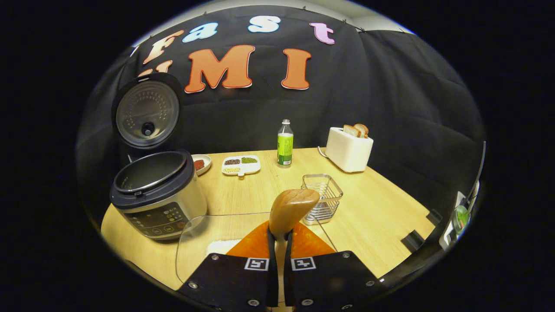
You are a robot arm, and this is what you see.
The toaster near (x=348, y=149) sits 48 centimeters from the camera.
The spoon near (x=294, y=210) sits 9 centimeters from the camera.
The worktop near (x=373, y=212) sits 31 centimeters from the camera.
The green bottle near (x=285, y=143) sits 54 centimeters from the camera.
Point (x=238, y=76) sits 57 centimeters from the camera.
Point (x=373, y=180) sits 47 centimeters from the camera.
